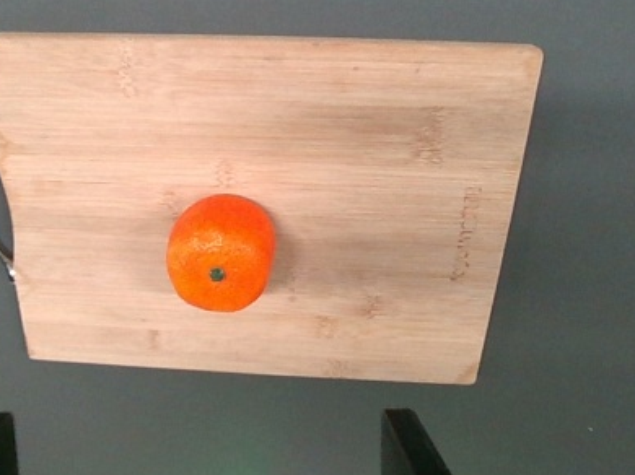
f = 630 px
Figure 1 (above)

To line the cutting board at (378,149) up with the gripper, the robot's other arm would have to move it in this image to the left.
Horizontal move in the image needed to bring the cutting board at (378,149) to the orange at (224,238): left.
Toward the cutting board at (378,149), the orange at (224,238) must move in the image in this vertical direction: up.
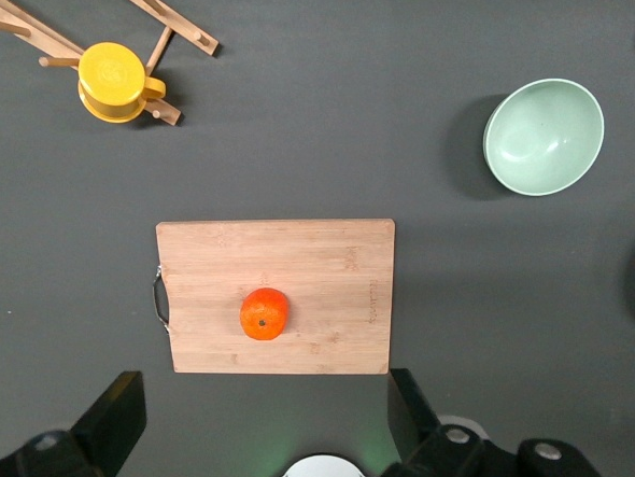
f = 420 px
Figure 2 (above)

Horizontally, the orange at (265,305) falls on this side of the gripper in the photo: left
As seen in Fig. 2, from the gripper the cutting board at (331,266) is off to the right.
